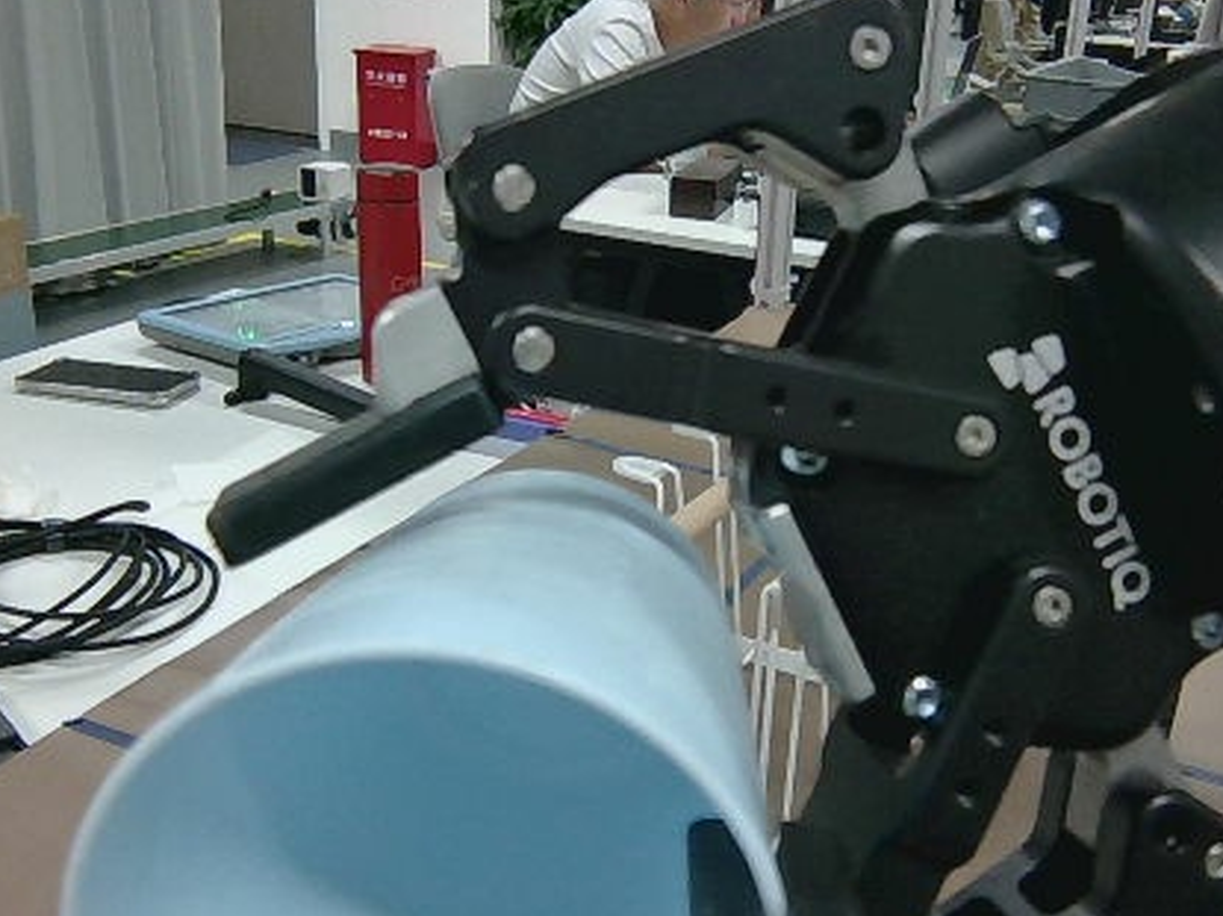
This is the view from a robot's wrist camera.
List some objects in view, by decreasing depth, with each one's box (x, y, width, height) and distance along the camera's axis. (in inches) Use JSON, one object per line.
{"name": "blue tray", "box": [136, 274, 224, 91], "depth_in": 59.5}
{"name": "smartphone", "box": [15, 356, 185, 50], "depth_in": 53.7}

